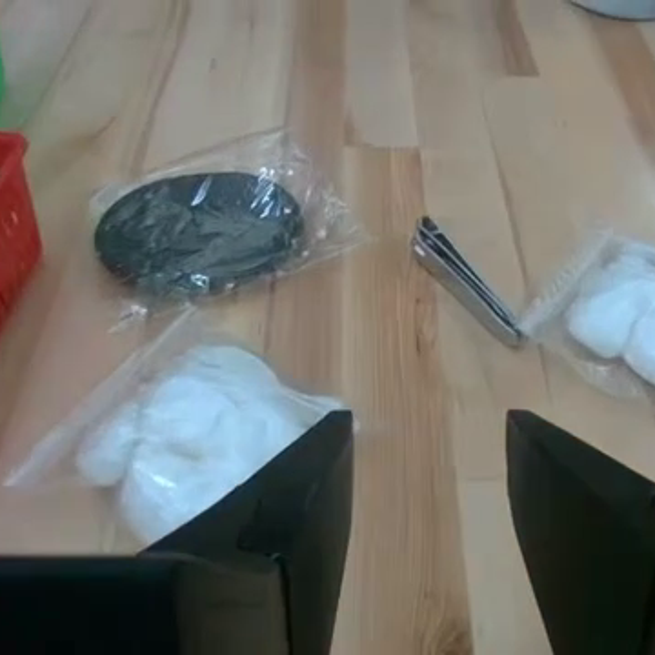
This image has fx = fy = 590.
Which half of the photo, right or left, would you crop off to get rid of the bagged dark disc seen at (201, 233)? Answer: Left
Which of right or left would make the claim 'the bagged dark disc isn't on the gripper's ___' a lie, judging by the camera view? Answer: Left
